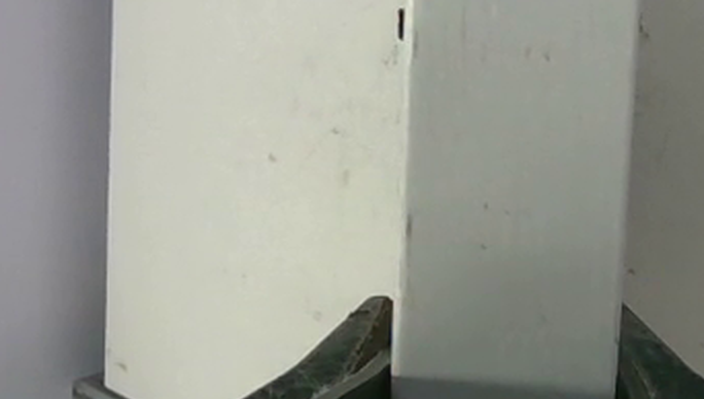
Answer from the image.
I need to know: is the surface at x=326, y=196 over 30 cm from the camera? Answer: yes
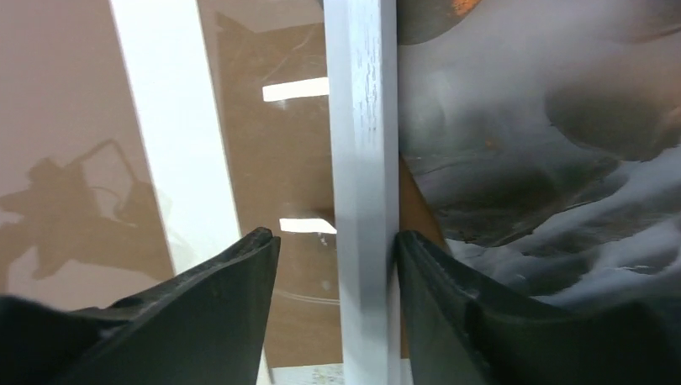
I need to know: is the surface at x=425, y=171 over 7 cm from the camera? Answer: yes
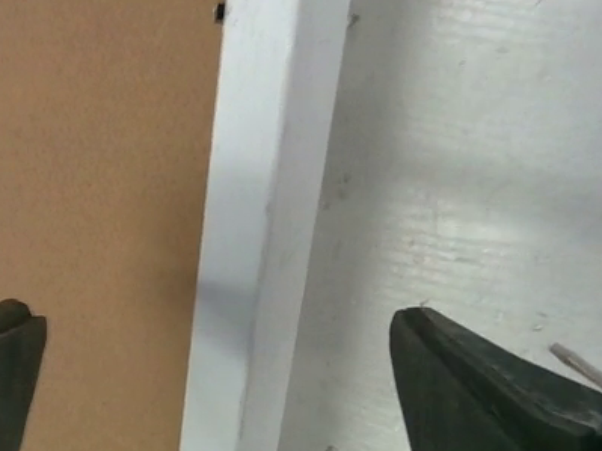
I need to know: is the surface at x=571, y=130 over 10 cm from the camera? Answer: yes
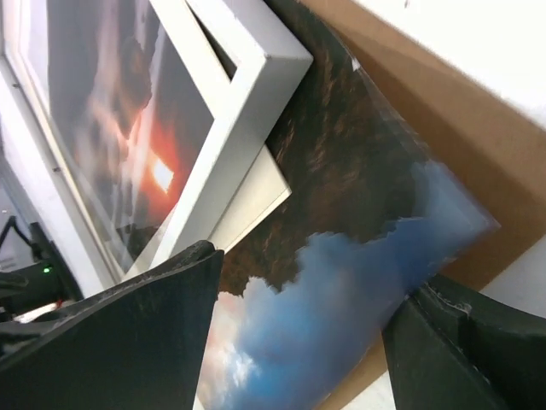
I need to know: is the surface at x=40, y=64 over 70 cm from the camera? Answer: no
